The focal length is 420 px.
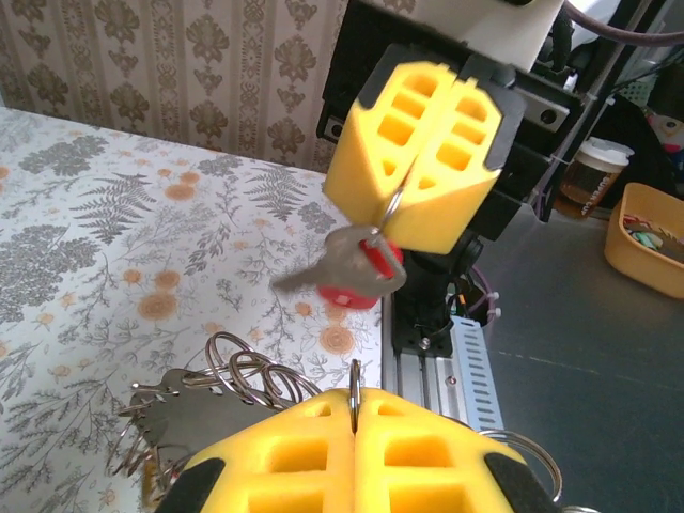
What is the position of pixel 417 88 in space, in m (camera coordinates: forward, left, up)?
(0.142, -0.024, 0.058)

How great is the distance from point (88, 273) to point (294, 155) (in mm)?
422

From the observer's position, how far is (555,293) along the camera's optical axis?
2.002ft

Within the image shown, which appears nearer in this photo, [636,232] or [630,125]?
[636,232]

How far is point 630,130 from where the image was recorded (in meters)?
1.059

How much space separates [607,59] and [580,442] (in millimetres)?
545

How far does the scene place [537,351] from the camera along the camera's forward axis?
52.1cm

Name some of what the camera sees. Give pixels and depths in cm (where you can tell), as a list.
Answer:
- grey metal plate (182, 417)
- keyring (354, 379)
- key (358, 276): 12.4 cm

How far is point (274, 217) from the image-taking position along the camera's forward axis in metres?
0.614

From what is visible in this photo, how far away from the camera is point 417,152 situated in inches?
4.84

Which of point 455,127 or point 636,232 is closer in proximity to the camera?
point 455,127

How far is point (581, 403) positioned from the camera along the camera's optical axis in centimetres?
47.5

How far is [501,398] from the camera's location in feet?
1.512

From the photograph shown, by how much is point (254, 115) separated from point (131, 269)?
0.374 meters

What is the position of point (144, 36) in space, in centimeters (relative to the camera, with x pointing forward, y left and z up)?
(66.2, 32.3, 35.4)

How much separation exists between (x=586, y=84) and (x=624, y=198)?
0.217 metres

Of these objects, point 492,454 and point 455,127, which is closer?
point 492,454

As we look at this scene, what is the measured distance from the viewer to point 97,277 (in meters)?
0.471
